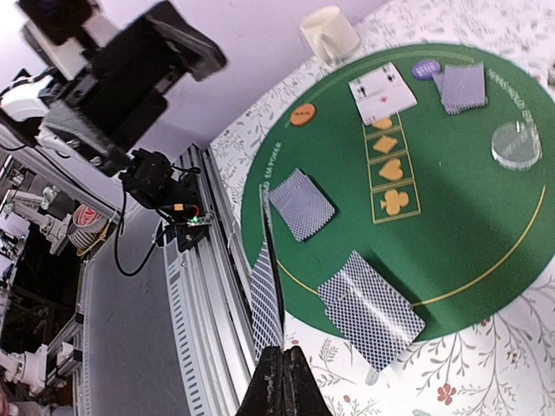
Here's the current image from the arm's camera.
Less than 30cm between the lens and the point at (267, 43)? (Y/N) N
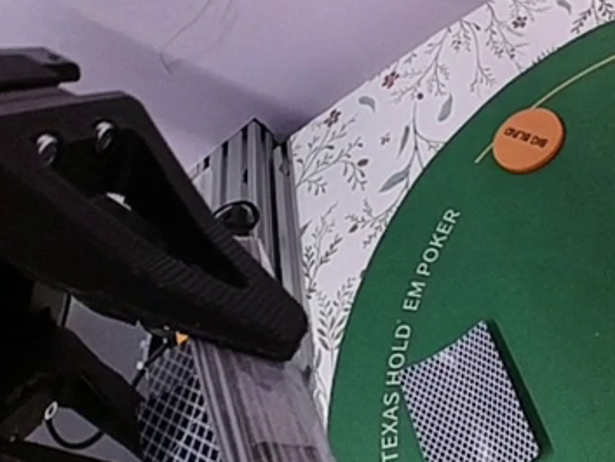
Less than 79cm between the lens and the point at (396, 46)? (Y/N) Y
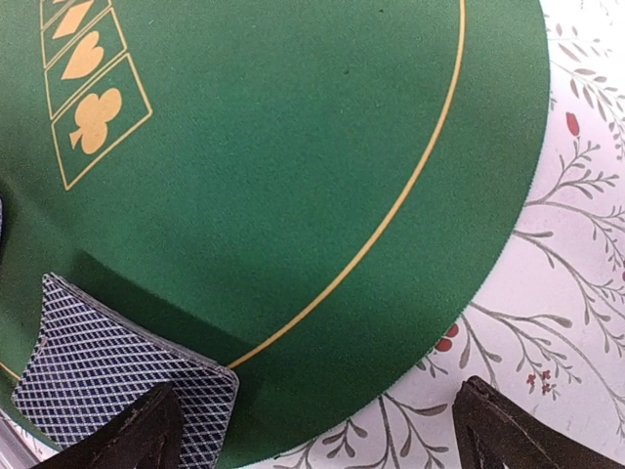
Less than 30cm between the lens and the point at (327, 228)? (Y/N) Y
